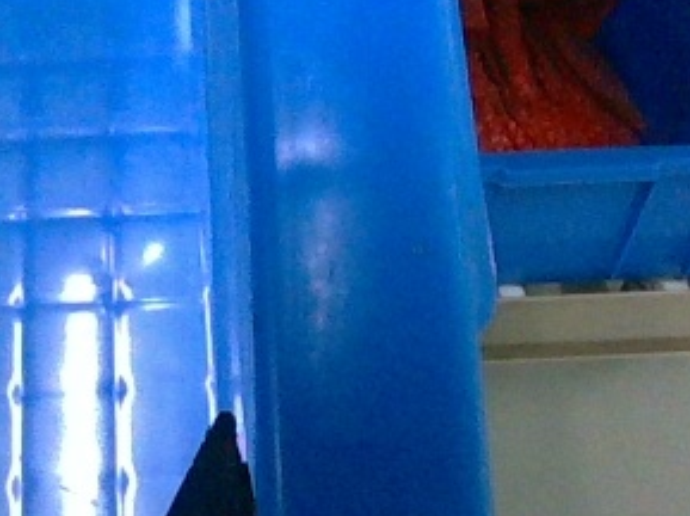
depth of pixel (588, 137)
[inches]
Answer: Approx. 37 in
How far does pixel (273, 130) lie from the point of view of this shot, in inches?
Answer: Approx. 3 in
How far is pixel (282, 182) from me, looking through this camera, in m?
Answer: Approx. 0.07 m
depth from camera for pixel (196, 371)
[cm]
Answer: Approx. 22 cm
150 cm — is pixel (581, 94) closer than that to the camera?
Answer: Yes
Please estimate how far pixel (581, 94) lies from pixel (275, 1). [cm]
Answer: Approx. 93 cm
